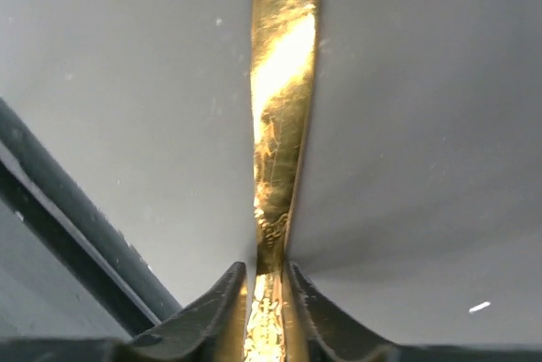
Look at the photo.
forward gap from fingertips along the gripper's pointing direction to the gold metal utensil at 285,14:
3.1 cm.
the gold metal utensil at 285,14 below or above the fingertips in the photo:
Above.
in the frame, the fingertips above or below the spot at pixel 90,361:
Above.
